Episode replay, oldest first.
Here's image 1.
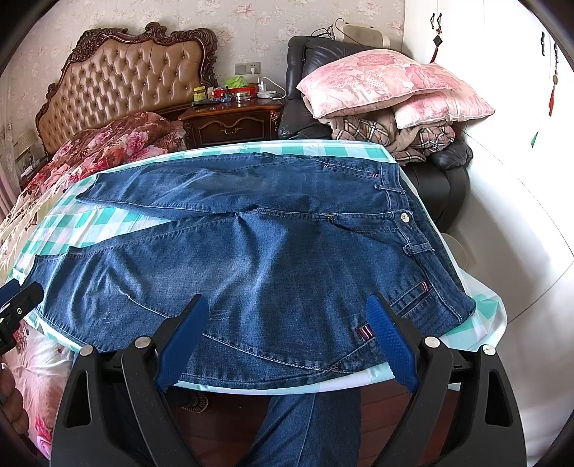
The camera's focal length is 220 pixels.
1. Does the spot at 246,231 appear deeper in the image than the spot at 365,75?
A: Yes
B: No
B
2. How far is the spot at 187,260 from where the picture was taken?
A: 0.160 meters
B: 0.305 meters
B
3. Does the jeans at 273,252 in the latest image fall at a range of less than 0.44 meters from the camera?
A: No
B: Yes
B
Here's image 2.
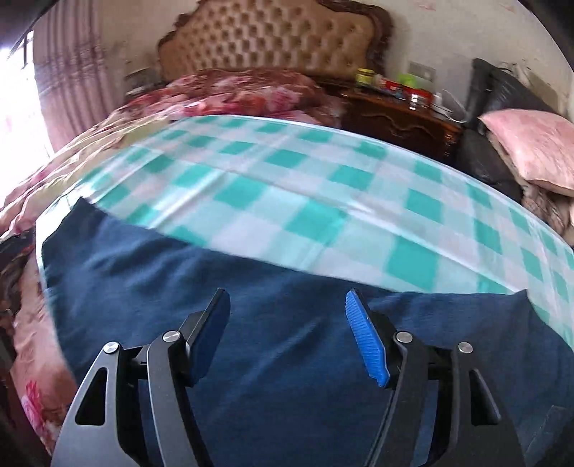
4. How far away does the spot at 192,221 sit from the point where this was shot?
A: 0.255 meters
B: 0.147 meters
A
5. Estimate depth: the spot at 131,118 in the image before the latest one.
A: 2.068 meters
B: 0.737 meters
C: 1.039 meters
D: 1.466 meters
C
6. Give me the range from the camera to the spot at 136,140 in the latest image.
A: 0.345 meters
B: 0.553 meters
B
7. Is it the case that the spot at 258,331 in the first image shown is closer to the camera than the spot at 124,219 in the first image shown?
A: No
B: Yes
B
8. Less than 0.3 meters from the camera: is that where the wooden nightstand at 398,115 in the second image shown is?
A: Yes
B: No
B
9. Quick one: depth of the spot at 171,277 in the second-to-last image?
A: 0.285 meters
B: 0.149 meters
A
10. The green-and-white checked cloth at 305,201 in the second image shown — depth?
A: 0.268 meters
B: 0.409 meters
A
